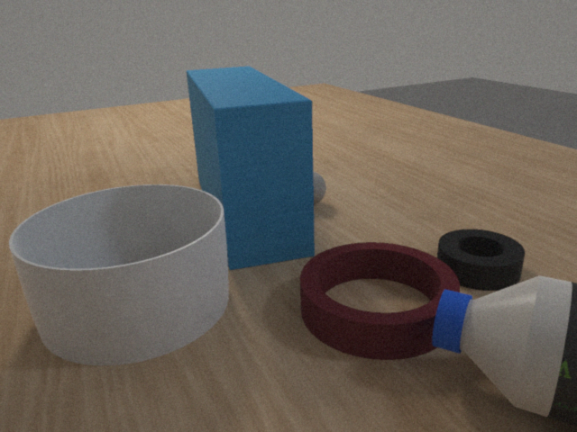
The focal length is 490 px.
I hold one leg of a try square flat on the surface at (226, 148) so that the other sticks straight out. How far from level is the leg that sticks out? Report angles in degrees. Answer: 0 deg.
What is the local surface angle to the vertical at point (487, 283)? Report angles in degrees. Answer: 0 deg.
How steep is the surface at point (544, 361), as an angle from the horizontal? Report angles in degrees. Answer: 68 deg.
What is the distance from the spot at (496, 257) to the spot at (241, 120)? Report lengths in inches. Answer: 7.8 inches.
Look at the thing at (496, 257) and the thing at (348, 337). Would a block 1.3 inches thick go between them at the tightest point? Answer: No.
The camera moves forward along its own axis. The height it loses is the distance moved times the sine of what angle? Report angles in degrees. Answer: 24 deg.
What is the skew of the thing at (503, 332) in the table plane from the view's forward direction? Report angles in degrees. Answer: 60 deg.
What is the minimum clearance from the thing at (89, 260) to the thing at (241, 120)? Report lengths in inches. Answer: 0.3 inches.
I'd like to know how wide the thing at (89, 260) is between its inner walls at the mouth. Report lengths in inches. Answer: 4.9 inches.
